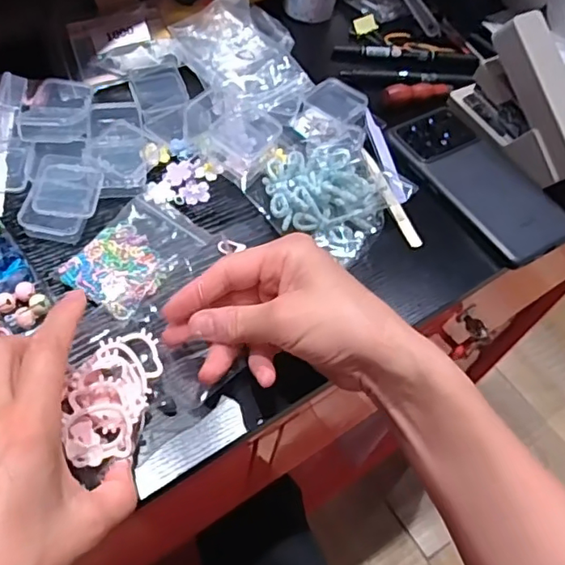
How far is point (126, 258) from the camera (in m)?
0.406
